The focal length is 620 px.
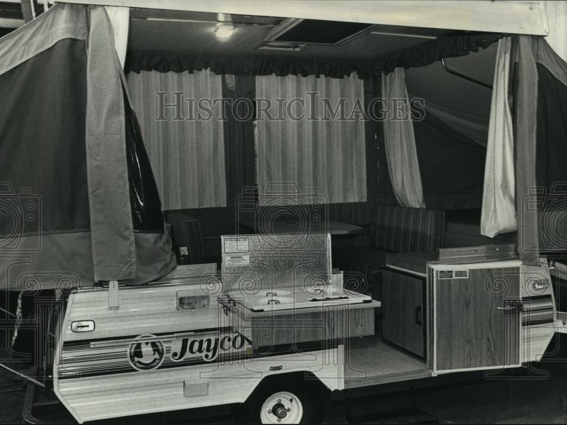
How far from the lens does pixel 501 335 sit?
3.95m

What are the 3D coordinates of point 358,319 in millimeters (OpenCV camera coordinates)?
(418, 598, 3455)

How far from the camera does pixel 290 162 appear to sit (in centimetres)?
620

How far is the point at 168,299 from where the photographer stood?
339 cm

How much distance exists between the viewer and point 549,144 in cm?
411

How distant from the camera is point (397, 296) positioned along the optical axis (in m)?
4.38

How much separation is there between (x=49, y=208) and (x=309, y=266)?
1519 millimetres

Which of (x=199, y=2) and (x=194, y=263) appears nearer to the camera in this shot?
(x=199, y=2)

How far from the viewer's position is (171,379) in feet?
11.1

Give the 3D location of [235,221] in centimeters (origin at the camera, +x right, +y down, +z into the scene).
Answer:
(-48, 9, 614)

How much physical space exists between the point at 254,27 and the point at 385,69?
1.72 m

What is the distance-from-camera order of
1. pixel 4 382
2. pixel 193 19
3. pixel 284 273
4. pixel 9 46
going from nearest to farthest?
pixel 9 46 < pixel 284 273 < pixel 193 19 < pixel 4 382

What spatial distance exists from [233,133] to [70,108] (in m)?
2.91

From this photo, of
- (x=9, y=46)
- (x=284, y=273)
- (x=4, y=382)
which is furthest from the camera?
(x=4, y=382)

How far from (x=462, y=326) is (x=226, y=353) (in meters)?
1.51

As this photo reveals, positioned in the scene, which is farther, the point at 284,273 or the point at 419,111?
the point at 419,111

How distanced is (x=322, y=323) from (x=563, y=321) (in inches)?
74.4

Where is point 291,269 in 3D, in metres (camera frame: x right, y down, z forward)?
(0.05, 0.35, 3.75)

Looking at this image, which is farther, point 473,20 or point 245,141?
point 245,141

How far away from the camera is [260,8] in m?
3.39

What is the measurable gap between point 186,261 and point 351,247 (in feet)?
8.90

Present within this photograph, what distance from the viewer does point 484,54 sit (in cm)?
494

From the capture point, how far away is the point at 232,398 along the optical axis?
351cm
